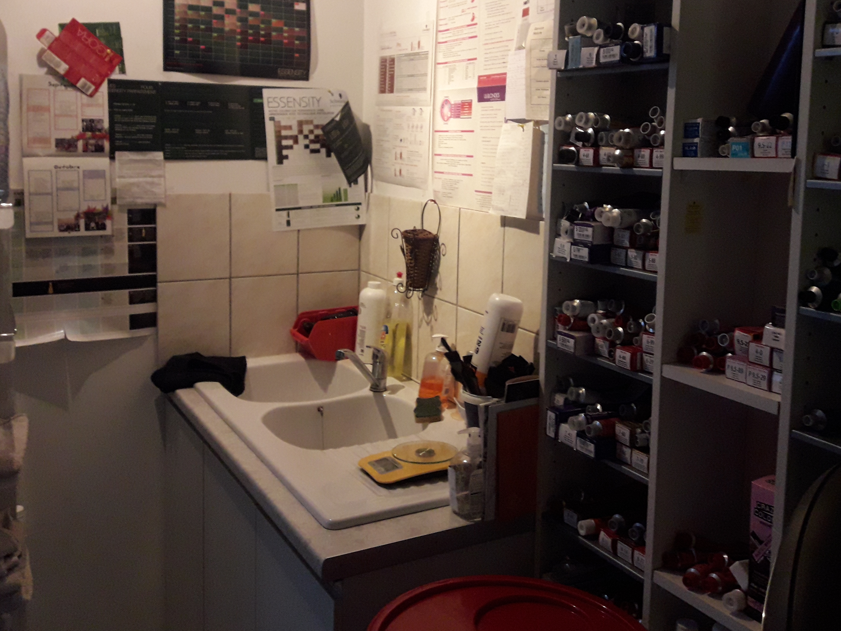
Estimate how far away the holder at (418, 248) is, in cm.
223.6
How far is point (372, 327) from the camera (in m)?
2.46
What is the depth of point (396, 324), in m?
2.34
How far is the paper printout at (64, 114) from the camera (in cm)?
224.1
